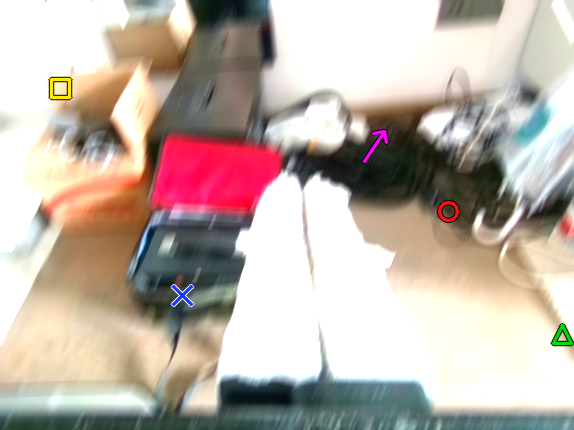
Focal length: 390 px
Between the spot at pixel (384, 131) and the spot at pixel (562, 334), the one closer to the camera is the spot at pixel (562, 334).
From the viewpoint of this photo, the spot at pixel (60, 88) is 102.7 centimeters away.
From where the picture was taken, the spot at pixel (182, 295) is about 72.1 centimeters away.
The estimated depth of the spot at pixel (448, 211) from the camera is 101.7 centimeters.
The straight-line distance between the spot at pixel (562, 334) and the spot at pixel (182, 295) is 74.3 centimeters.
